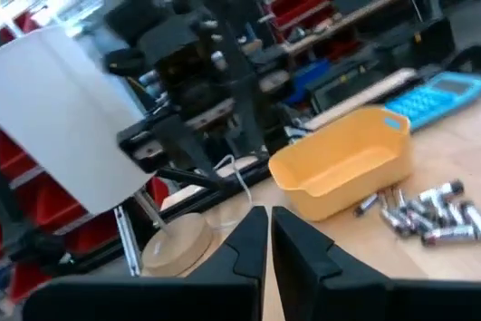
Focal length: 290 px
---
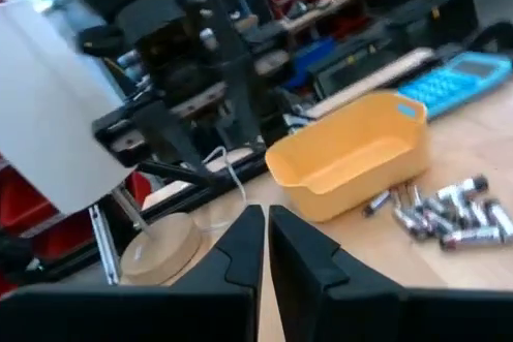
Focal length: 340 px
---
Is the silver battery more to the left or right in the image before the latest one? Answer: right
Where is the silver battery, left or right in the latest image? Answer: right
